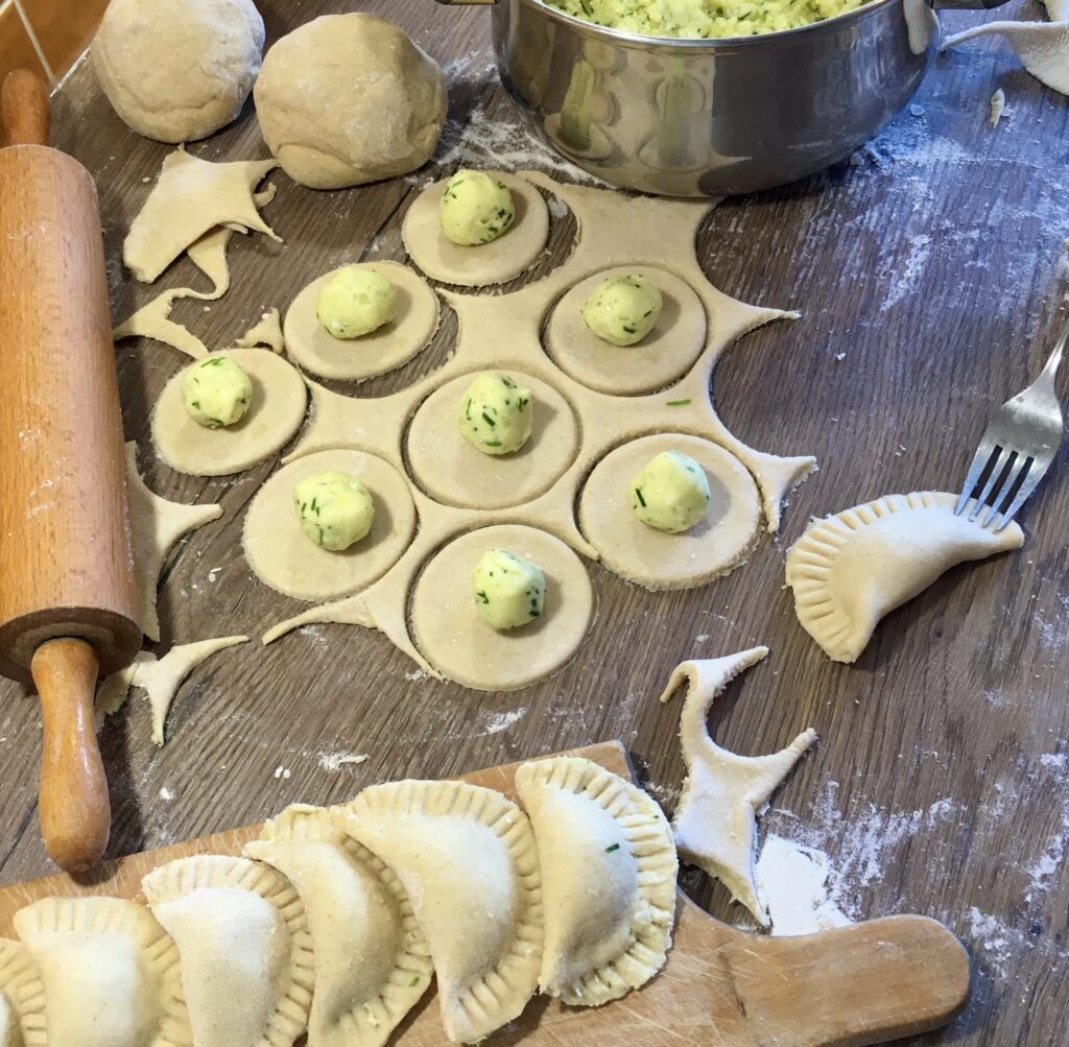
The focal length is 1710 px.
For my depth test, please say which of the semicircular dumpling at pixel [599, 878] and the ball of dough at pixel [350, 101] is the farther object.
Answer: the ball of dough
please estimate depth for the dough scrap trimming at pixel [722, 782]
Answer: around 71.9 cm
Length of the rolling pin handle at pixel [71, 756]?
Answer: around 9.7 cm
